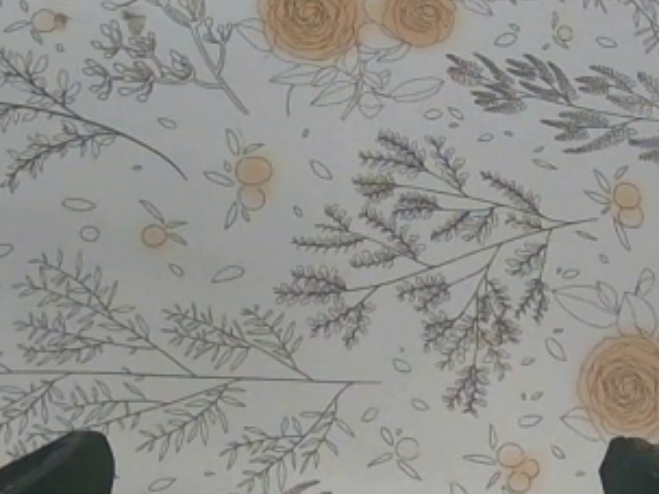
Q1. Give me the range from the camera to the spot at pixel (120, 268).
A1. About 0.30 meters

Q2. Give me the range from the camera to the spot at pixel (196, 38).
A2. About 0.33 meters

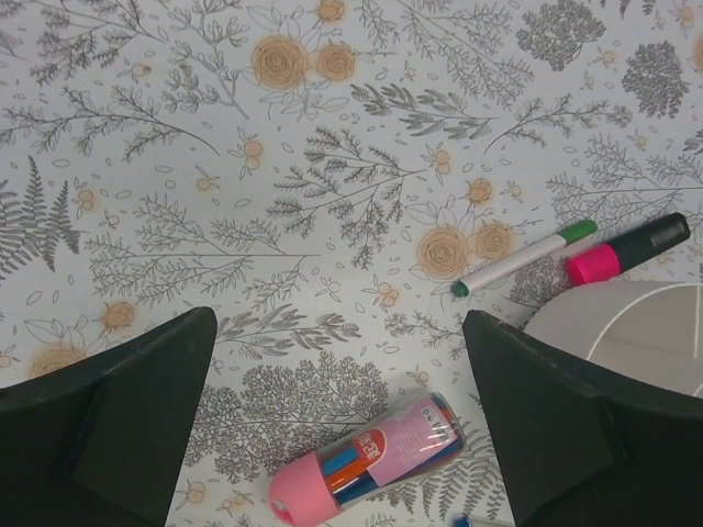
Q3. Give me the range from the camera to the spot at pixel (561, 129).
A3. About 0.34 meters

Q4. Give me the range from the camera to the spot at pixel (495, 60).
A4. About 0.33 meters

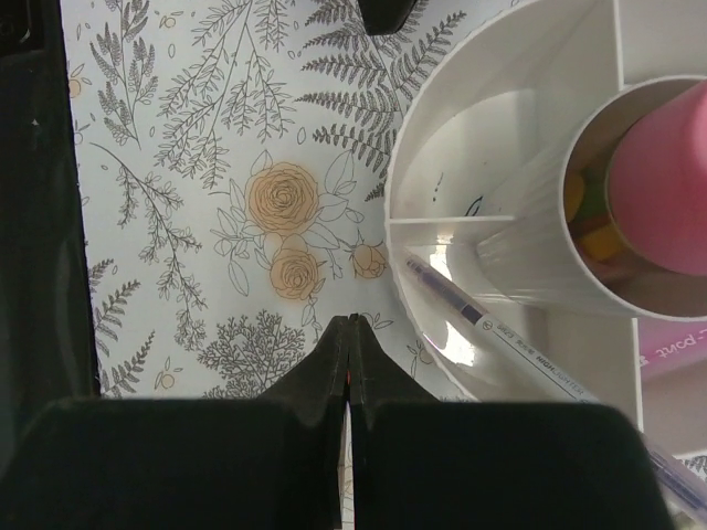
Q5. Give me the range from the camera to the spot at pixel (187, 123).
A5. About 0.24 meters

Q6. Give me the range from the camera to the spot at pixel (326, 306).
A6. About 0.23 meters

